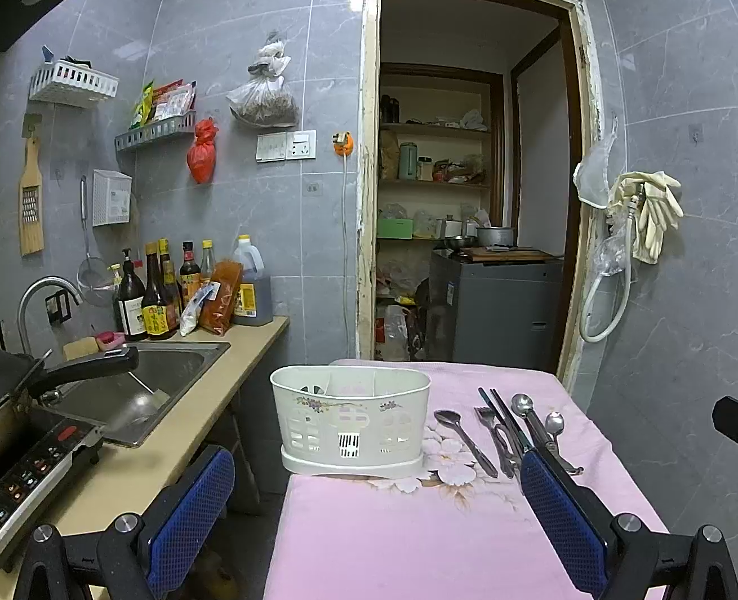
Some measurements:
Estimate the distance that separates the counter located at (119, 481) and the sink located at (140, 381). Report lengths in centimetres.
=> 44.5 cm
I'd like the distance from the camera to the white utensil caddy located at (351, 419). Report lengths in centimetres.
=> 36.3 cm
Quick one: the point at (414, 376) nearer the lens than the pink-covered table located at (412, 565)? Return a boolean.
=> false
Distance from camera to the counter located at (119, 481): does it exceed 10 cm? Return a boolean.
=> true
How far apart, point to point, are the open doorway located at (468, 211) and the white utensil caddy located at (351, 419) in centimetres?
=> 205.0 cm
Say the depth of the sink located at (140, 381). Report lengths in centimetres.
=> 70.0 cm
